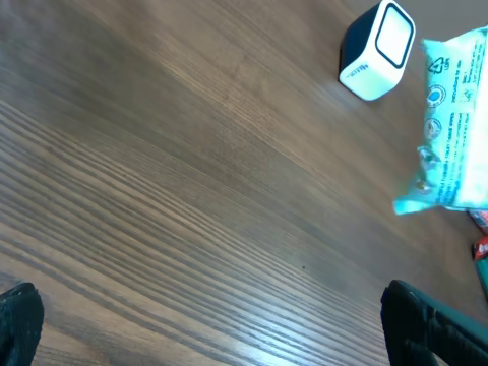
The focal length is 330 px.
Measured sideways from the fingers, the position of the packet @ (471,112) is 13.6 centimetres to the right.
Ignoring sideways offset, the packet @ (471,112) is ahead of the fingertips along the approach axis by 10.0 centimetres.
